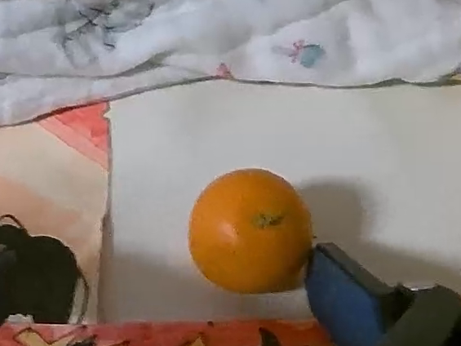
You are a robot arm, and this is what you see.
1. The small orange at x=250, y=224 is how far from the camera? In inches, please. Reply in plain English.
From where the picture was taken, the small orange at x=250, y=224 is about 5.8 inches away.
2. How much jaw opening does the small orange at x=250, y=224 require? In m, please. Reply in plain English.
The span of the small orange at x=250, y=224 from edge to edge is 0.032 meters.
